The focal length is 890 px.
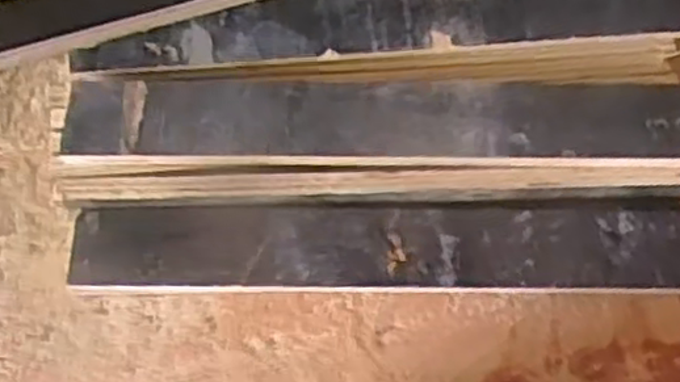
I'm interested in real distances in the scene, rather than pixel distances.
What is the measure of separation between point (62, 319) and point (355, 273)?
0.184 m

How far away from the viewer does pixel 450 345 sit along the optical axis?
0.532 m

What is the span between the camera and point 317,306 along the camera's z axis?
0.550 meters

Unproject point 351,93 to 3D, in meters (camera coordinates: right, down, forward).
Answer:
(0.007, -0.057, 0.524)

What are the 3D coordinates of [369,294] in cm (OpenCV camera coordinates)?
(1.8, 6.3, 54.5)

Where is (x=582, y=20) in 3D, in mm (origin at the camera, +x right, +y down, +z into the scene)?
(146, -103, 527)

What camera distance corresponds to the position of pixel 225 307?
0.552 m

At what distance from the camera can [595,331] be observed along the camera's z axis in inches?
20.89

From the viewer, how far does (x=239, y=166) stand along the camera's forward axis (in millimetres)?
524

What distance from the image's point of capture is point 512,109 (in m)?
0.513

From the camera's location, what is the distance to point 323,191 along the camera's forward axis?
1.720 ft

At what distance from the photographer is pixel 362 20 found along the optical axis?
1.752ft

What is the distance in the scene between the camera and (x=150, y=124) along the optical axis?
527mm

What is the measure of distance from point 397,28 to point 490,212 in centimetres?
12.4

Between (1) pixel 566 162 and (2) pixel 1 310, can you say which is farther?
(2) pixel 1 310

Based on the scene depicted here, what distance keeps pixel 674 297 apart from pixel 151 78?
342mm

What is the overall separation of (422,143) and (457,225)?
0.056 meters

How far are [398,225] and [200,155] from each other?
12.3 cm

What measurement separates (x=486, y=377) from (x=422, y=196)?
4.50 inches
